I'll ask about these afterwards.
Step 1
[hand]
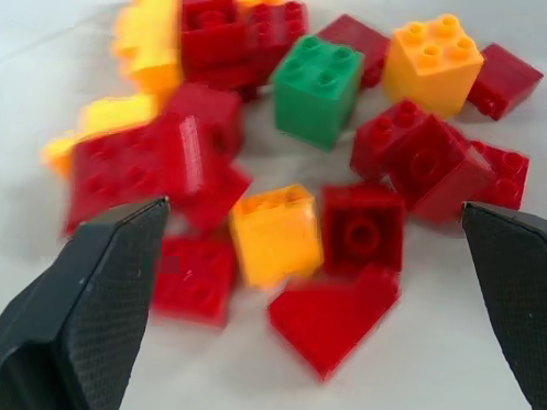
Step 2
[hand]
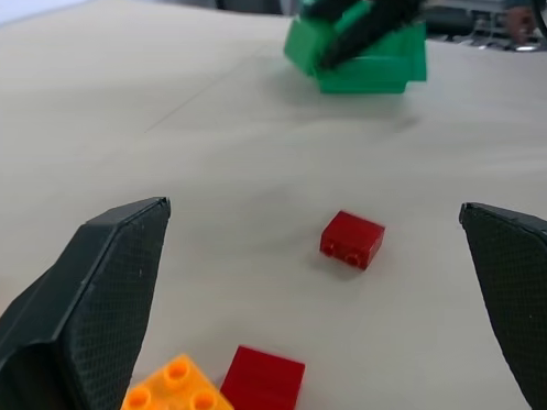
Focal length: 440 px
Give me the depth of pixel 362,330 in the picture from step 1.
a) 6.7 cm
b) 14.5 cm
b

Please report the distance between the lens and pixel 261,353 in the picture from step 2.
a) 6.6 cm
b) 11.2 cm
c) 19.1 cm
c

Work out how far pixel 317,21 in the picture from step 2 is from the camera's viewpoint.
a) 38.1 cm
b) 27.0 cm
a

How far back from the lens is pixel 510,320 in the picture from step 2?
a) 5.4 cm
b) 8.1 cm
b

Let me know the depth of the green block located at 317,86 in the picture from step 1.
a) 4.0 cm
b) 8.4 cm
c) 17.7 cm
c

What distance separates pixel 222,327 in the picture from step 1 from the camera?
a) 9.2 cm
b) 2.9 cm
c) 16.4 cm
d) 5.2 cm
c

